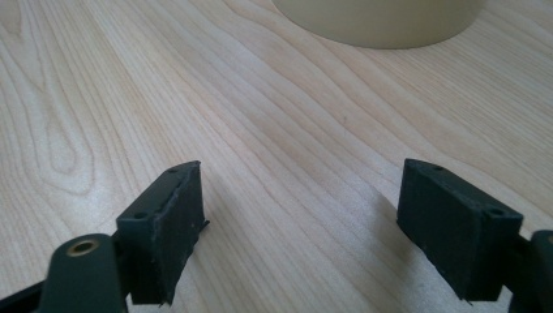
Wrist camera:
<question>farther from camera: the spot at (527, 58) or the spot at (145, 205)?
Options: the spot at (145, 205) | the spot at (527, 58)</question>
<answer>the spot at (527, 58)</answer>
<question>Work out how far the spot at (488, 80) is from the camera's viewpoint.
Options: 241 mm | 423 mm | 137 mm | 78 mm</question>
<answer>137 mm</answer>
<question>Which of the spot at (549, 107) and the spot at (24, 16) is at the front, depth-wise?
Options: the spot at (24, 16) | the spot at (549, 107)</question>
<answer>the spot at (549, 107)</answer>
